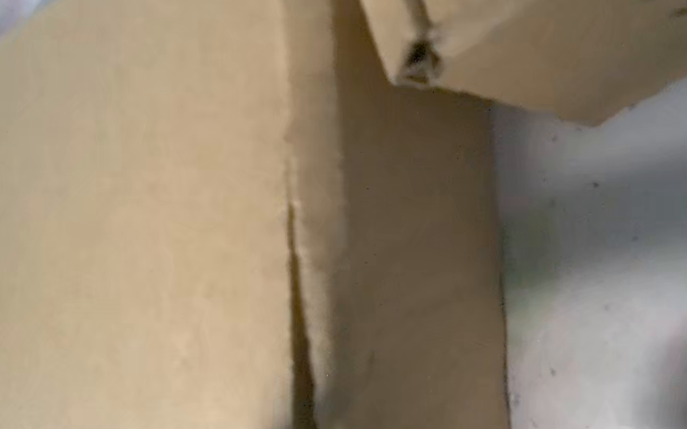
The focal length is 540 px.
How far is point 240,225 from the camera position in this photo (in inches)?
3.90

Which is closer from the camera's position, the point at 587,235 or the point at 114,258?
the point at 587,235

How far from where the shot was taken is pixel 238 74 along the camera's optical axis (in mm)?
97

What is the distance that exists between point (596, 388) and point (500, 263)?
0.032m

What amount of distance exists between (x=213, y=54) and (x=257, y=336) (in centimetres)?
4.9

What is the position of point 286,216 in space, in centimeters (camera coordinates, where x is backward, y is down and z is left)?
(-8.8, 0.0, 0.8)

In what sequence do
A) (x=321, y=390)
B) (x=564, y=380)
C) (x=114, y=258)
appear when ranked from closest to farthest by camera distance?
(x=321, y=390), (x=564, y=380), (x=114, y=258)

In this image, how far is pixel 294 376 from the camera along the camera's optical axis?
0.292 ft

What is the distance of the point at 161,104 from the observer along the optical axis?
122 millimetres

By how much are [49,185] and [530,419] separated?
157 mm

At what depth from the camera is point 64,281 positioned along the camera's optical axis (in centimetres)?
17.7

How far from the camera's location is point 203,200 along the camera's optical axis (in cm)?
11.0

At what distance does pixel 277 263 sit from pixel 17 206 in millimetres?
160

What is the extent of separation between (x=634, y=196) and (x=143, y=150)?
0.107m

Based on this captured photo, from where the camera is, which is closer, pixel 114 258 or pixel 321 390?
pixel 321 390

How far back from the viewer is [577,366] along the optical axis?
4.40 inches

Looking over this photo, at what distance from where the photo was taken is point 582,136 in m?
0.104

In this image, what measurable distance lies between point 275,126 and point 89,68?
0.288 ft

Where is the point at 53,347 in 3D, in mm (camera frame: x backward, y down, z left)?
(-188, 40, 92)

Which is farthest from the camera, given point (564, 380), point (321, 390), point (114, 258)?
point (114, 258)

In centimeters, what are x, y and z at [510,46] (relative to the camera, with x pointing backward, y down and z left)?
(-6.4, -1.9, -2.1)

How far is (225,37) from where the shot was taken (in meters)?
0.100

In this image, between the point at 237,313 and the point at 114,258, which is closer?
the point at 237,313
